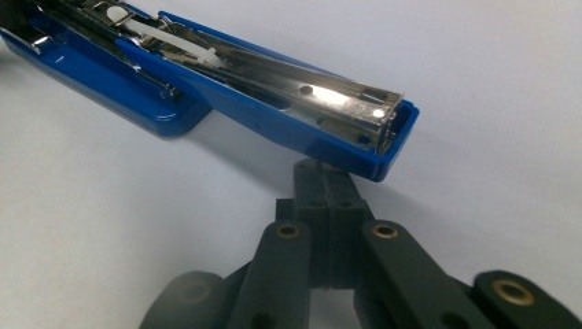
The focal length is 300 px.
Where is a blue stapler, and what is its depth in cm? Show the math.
Location: (158, 66)
Endpoints: (182, 133), (218, 31)
Span in the image = √((218 - 182)² + (133 - 31)²) = 108 px
Actual span ≈ 4.4 cm
Depth = focal length × actual span / span in the image = 300 × 4.4 / 108 = 12.2 cm
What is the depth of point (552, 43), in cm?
16.1
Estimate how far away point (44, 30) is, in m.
0.14
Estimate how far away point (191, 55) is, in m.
0.11
